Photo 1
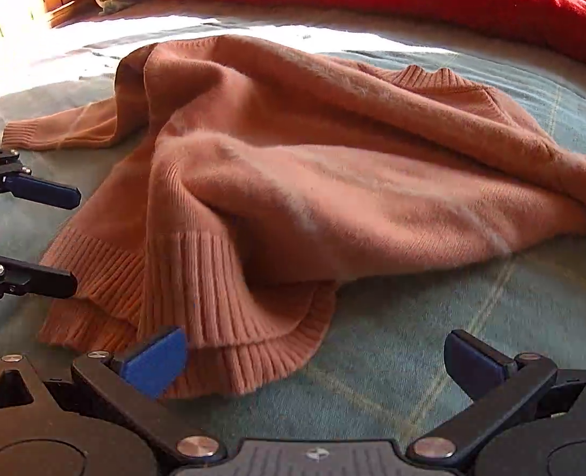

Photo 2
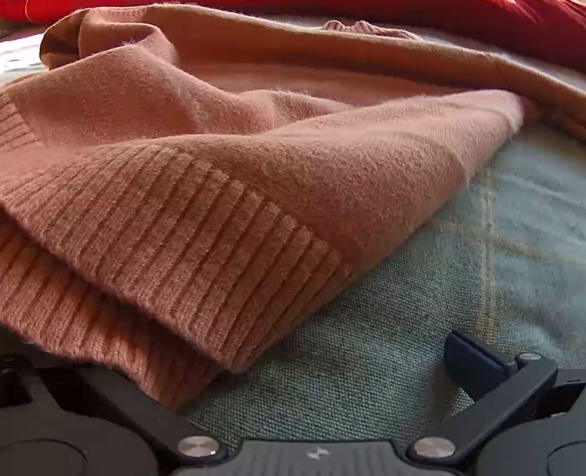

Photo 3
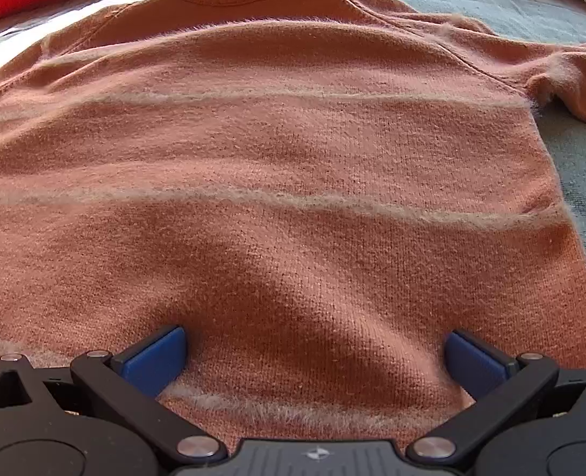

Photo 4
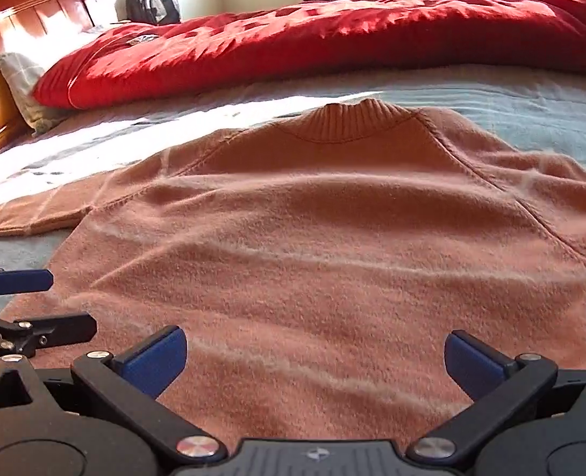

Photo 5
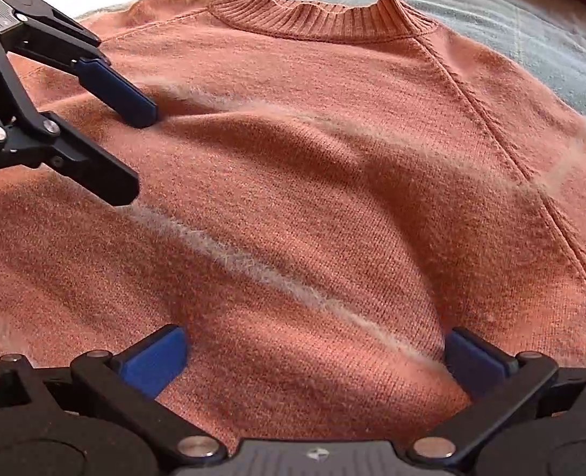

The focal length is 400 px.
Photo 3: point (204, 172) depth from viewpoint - 19 centimetres
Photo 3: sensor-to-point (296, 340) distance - 14 centimetres
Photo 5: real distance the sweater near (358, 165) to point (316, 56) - 11 centimetres
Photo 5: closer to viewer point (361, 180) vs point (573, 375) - point (573, 375)
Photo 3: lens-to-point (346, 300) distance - 15 centimetres
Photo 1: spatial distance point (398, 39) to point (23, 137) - 56 centimetres
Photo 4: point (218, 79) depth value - 78 centimetres
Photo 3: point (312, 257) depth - 16 centimetres
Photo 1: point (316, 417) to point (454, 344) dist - 10 centimetres
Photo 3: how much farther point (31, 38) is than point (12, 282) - 29 centimetres
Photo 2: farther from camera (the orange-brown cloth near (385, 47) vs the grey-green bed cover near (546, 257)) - the orange-brown cloth
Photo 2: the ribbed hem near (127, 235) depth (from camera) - 10 centimetres
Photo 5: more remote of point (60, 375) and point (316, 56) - point (316, 56)
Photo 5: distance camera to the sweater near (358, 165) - 17 centimetres
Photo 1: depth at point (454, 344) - 12 centimetres
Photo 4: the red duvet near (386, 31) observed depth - 62 centimetres
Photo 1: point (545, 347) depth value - 20 centimetres
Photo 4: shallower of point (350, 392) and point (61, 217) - point (350, 392)
